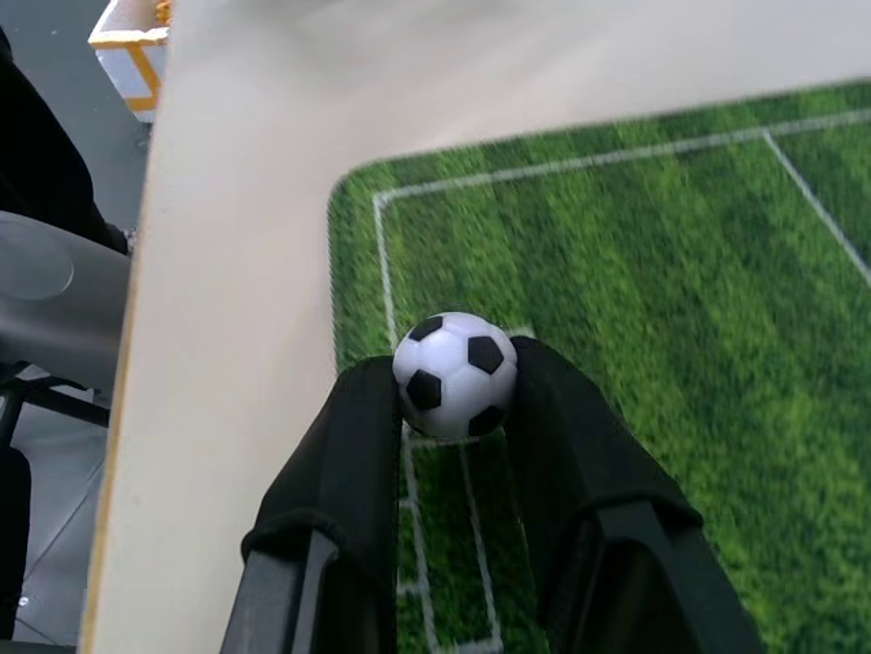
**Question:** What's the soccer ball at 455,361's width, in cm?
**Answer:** 1.9 cm

